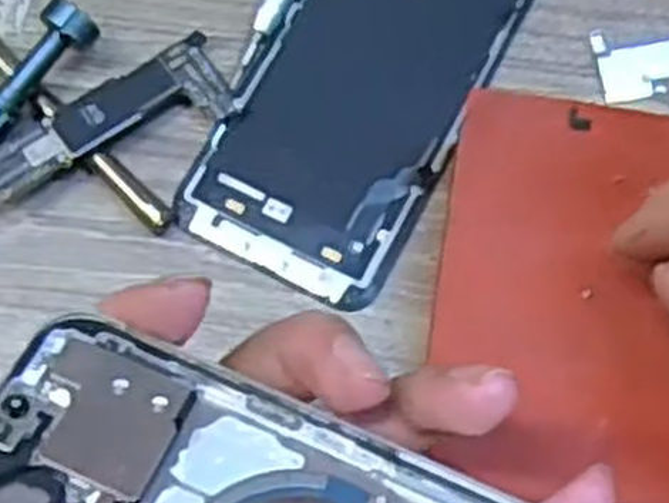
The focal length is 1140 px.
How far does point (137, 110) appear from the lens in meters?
0.34

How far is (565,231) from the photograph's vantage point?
11.86 inches

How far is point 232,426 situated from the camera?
9.52 inches

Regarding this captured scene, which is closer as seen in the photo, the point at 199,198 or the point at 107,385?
the point at 107,385

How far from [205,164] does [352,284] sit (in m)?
0.06

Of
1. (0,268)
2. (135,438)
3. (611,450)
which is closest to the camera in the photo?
(135,438)

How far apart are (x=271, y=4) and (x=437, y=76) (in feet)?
0.19

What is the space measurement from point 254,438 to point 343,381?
0.077 feet

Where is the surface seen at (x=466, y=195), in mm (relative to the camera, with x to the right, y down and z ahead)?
(36, -15, 308)

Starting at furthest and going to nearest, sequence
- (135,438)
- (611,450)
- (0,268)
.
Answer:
(0,268)
(611,450)
(135,438)

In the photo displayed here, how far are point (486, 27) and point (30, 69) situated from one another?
142 mm

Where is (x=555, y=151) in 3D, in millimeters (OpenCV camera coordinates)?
(60, -27, 307)

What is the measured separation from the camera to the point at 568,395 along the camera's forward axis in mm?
290

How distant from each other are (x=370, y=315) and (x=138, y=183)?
3.18 inches

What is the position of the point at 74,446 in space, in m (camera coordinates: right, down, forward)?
(-0.051, 0.038, 0.230)

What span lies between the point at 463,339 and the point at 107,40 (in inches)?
6.00

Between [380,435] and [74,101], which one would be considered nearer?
[380,435]

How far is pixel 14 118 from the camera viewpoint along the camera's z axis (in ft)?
1.13

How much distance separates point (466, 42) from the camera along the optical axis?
36.0 centimetres

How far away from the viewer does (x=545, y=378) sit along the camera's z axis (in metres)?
0.29

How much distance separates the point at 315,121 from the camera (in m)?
0.35

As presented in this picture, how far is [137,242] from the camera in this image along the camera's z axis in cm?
34.4
